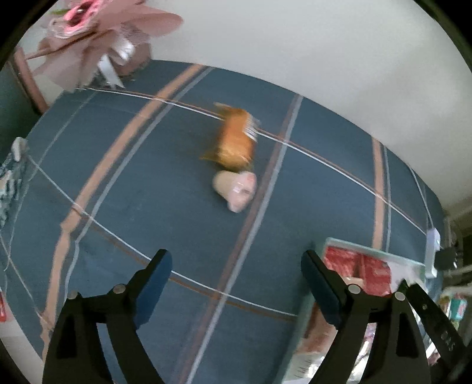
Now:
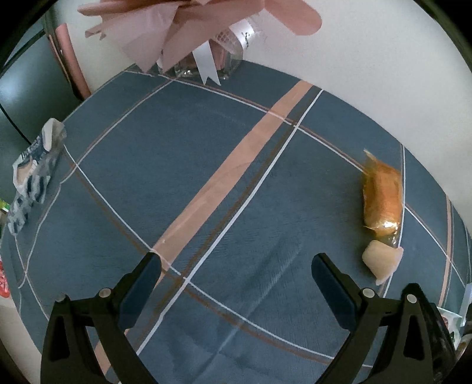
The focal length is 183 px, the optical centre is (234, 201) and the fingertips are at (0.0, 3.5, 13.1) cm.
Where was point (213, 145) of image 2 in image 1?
[111, 131]
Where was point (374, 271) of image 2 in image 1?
[222, 195]
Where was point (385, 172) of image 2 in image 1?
[237, 115]
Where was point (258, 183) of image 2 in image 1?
[134, 148]
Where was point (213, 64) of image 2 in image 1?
[115, 74]
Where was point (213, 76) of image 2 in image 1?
[118, 82]
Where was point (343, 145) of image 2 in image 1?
[212, 105]
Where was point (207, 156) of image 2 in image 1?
[106, 139]
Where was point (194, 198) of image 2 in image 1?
[96, 166]
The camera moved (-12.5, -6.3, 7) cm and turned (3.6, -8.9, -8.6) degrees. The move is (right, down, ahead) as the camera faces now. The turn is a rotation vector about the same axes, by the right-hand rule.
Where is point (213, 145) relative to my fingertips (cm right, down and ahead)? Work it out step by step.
Same point in image 1: (111, 131)
Lens distortion: too large to triangulate
Estimated depth ≈ 20.7 cm
Right of the camera ≈ -2.5 cm
Down from the camera ≈ -6.5 cm
From the fingertips = (right, down, depth) - fingertips = (-2.5, -6.5, 20.7) - (0.0, 3.5, 13.1) = (-2.5, -10.0, 7.6) cm
Between the fingers? no
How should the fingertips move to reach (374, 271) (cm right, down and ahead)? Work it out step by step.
Same point in image 1: (222, 195)
Lens distortion: too large to triangulate
Estimated depth ≈ 13.7 cm
Right of the camera ≈ 14.6 cm
Down from the camera ≈ 7.2 cm
From the fingertips = (right, down, depth) - fingertips = (14.6, 7.2, 13.7) - (0.0, 3.5, 13.1) = (14.6, 3.7, 0.6) cm
Between the fingers? no
